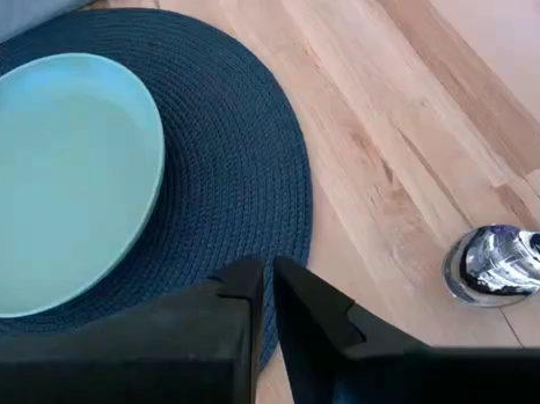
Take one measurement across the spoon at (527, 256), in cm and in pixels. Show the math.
Real span ≈ 3.5 cm
Edge pixels: (523, 229), (534, 293)
Span in the image = sqrt((534 - 523)^2 + (293 - 229)^2) = 65 px
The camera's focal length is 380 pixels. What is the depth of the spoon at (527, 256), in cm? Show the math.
Depth = focal length * real span / span in the image = 380 * 3.5 / 65 = 20.5 cm
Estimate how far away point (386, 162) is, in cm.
23.9
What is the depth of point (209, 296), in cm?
7.3
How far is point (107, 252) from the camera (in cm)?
24.9
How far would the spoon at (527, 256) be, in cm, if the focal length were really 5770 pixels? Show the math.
Depth = focal length * real span / span in the image = 5770 * 3.5 / 65 = 310.7 cm
